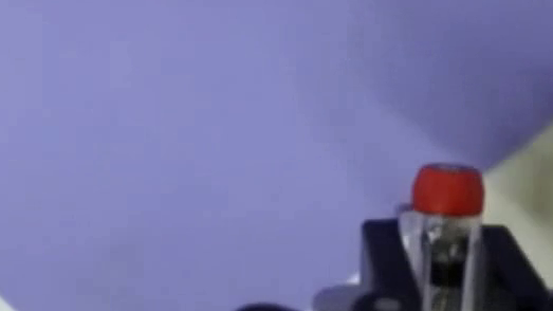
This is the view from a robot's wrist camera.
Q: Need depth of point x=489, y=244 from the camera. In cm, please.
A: Maybe 15.3cm.
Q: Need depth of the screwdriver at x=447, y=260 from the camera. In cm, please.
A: Maybe 16.3cm.
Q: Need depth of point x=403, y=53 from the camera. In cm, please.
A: Maybe 23.9cm.
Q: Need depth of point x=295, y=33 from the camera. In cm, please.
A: Maybe 24.2cm.
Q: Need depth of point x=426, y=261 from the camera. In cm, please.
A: Maybe 16.3cm.
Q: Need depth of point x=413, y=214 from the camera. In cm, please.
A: Maybe 16.7cm.
